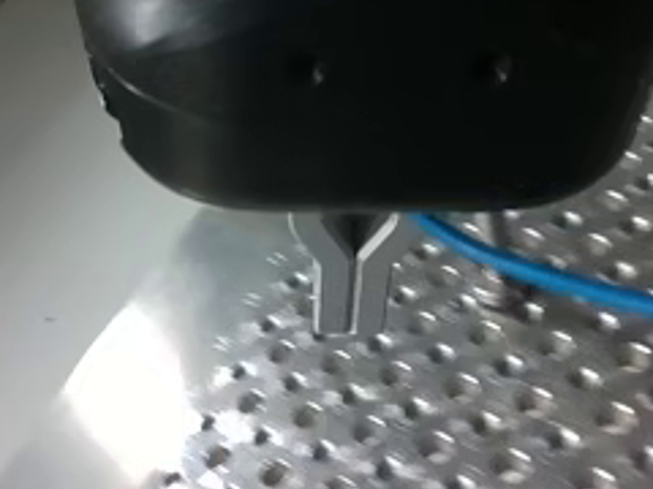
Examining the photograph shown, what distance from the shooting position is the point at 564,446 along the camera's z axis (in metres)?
0.210

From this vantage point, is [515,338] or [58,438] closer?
[515,338]

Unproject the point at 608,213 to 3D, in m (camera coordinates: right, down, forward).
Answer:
(0.087, -0.010, 0.262)

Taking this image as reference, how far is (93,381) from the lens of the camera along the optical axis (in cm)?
27.5

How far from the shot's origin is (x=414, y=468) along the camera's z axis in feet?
0.711

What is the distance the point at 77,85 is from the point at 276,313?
1.983 m

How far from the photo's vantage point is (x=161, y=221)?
1.556 meters

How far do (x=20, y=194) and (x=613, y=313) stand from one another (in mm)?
1726

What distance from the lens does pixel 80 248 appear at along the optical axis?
1569 millimetres

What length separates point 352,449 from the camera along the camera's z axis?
226 millimetres

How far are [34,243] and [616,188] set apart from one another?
4.991 ft

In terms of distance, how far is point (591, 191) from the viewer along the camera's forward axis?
0.888ft

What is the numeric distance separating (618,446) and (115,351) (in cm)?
16.4

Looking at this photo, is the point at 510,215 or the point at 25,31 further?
the point at 25,31

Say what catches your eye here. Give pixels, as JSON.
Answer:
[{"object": "blue cable", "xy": [640, 308]}]

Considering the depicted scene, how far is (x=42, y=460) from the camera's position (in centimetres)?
25.5

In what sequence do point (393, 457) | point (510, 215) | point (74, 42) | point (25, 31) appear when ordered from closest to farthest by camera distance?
1. point (393, 457)
2. point (510, 215)
3. point (74, 42)
4. point (25, 31)

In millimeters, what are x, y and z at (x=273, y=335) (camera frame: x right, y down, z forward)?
(-17, 30, 267)
